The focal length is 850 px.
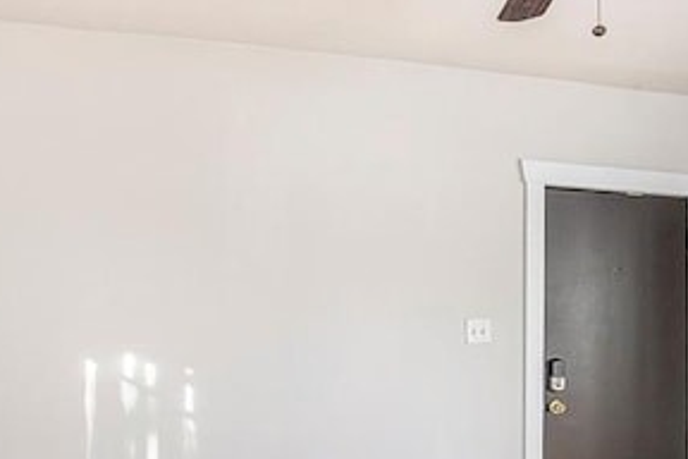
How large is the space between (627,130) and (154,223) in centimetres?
253

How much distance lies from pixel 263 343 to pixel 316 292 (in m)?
0.34

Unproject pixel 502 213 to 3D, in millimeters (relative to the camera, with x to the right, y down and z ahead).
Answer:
(819, -75, 4363)

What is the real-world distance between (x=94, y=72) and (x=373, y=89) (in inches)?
50.1

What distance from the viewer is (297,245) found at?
4100mm

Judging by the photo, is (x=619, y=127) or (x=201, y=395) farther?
(x=619, y=127)

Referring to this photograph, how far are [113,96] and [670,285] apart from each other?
2.99 metres

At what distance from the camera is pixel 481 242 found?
170 inches

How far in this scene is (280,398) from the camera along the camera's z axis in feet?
13.1

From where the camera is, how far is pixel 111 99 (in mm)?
4002

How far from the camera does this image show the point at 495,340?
426 centimetres

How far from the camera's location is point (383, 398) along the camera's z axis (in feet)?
13.4

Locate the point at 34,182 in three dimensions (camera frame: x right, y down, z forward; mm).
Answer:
(-1328, -185, 3899)

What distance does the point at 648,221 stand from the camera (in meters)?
4.57

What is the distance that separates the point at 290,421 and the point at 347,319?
560 millimetres

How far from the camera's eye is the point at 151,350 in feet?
12.8

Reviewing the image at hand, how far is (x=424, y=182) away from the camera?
429 centimetres

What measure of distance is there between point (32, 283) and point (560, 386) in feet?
8.44

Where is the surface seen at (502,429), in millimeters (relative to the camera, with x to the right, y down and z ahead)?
(810, 1015, 4207)
